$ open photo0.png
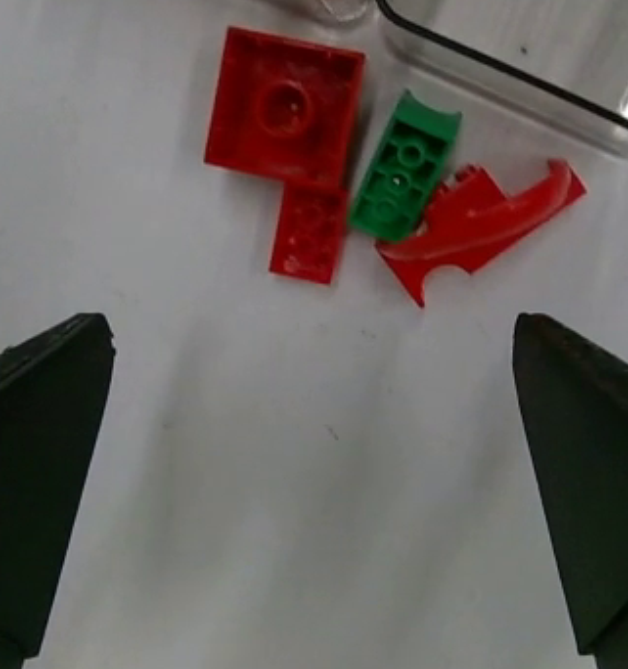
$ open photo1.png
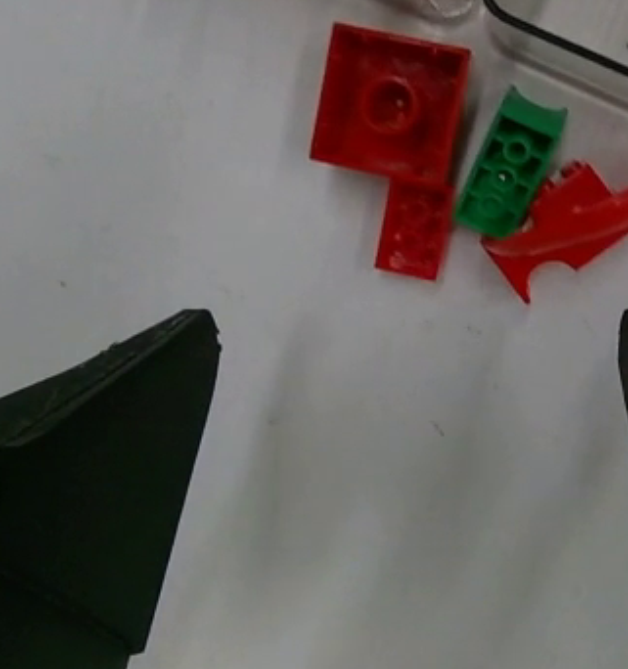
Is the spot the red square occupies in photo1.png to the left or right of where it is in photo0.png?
right

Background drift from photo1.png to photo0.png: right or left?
left

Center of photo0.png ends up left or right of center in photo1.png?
right

